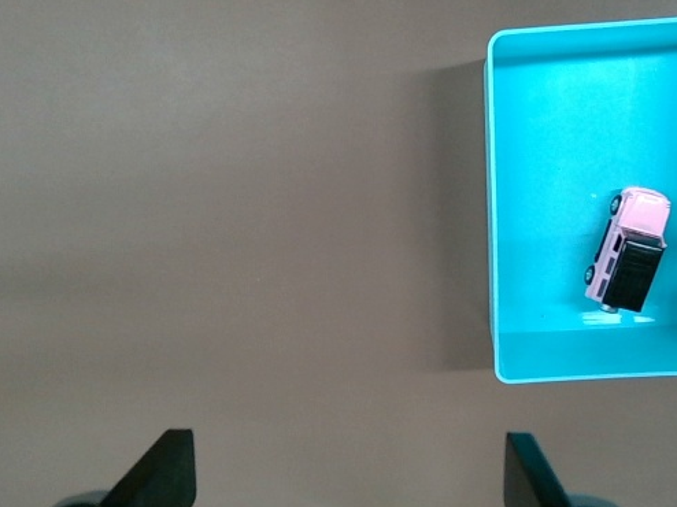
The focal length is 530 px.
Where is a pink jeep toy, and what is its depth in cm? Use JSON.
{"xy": [620, 277], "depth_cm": 49.6}
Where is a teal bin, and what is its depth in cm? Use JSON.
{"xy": [662, 104], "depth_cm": 49.3}
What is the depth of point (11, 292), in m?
0.573
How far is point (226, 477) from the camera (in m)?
0.613
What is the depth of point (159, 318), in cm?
57.2
